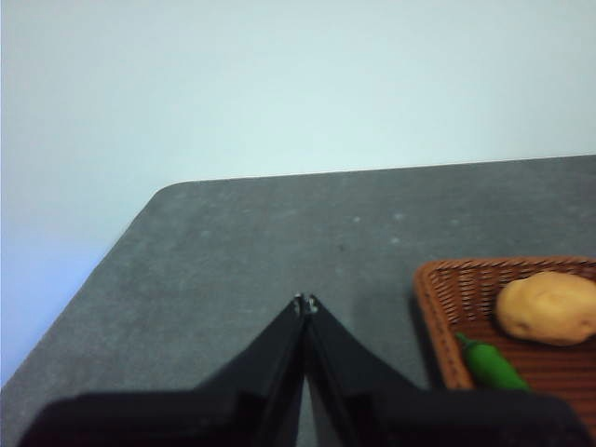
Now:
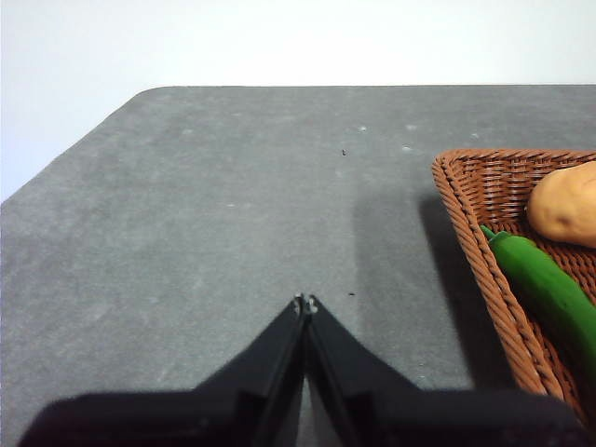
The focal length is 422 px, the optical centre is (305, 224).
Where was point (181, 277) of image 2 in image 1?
hidden
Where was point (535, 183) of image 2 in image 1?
[501, 286]
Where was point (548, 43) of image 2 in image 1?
[516, 126]
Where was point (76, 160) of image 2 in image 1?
[113, 271]
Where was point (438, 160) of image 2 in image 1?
[418, 272]
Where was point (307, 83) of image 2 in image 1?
[306, 172]
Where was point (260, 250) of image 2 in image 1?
hidden
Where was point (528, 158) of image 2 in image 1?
[494, 266]
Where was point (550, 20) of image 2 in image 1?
[516, 107]
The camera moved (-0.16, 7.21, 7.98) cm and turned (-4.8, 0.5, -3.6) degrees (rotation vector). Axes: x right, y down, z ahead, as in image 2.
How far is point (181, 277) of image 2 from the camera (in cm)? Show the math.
In image 1: hidden, so can't triangulate
Estimated depth ≈ 32.2 cm
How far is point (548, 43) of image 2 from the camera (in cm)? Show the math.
In image 1: (516, 126)
Lens distortion: small
With the camera's turn undone = (516, 126) rotated by (4.8, -0.5, 3.6) degrees = (523, 102)
Parallax in y = 102 − 43 = 59 px
Pixels from centre = 102 − 224 = -122 px
Depth = (focal length × move down − pixels from centre × move ahead) / parallax = (422 × 7.21 − (-122) × 7.98) / 59 = (3042.62 − (-973.56)) / 59 = 4016.18 / 59 = 68.1 cm
